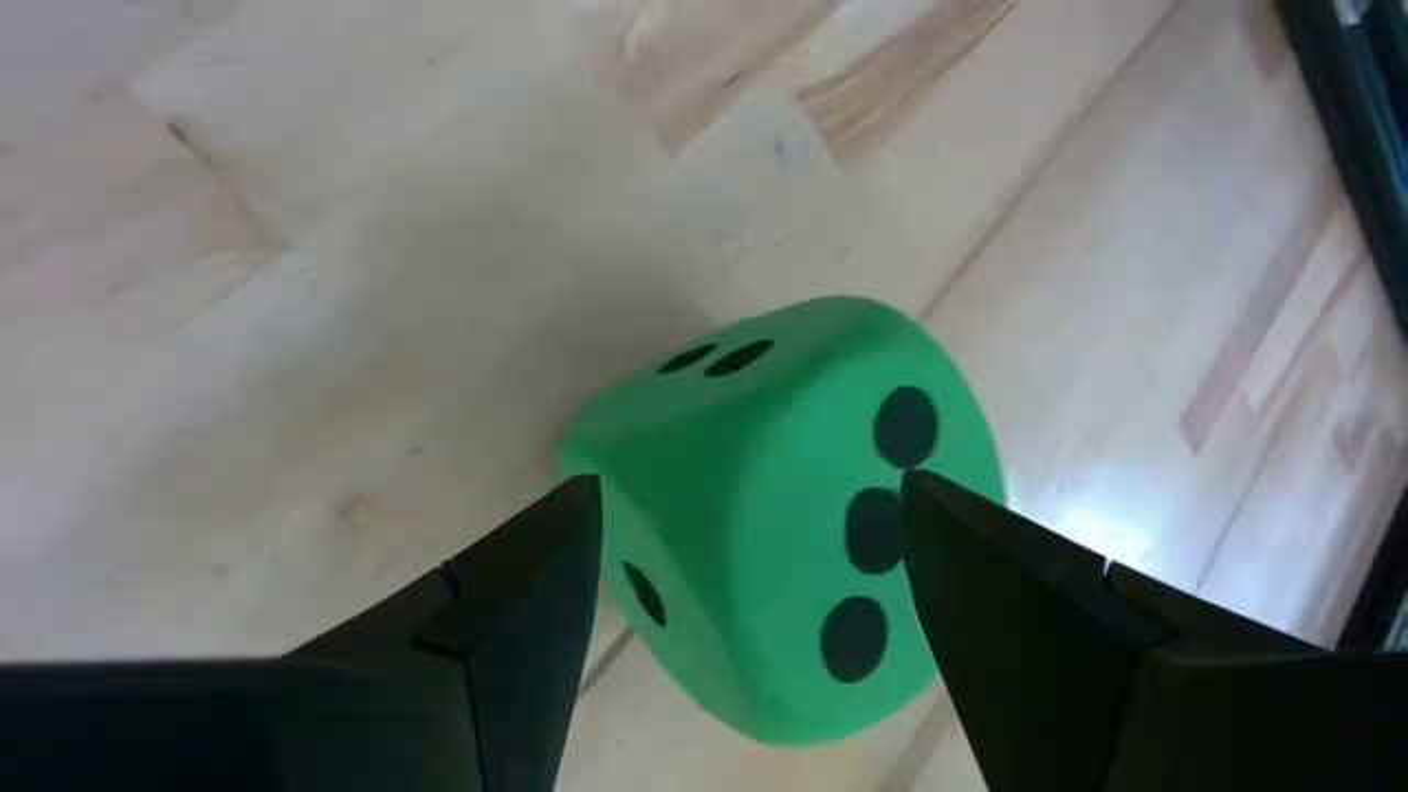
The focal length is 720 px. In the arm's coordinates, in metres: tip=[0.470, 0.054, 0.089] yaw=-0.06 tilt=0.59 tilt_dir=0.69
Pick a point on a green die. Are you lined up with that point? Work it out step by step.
Green die: at (768, 540)
Where the gripper would land: (704, 502)
Error right in the picture: about 0.011 m
Error up in the picture: about -0.007 m
Picture right, in the arm's axes = (cos(yaw), sin(yaw)) = (cos(-0.06), sin(-0.06)) = (0.998, -0.060)
Picture up, in the arm's axes = (-sin(yaw), cos(yaw)) = (0.060, 0.998)
Move = error right * picture right + error up * picture up = 0.011 * (0.998, -0.060) + (-0.007) * (0.060, 0.998) = (0.011, -0.008) m
New position = tip + move = (0.470, 0.054) + (0.011, -0.008) = (0.481, 0.046) m
Distance to move = sqrt(0.011^2 + (-0.008)^2) = 0.014 m
Lined up (within 0.02 m)? 0.014 < 0.02, so yes
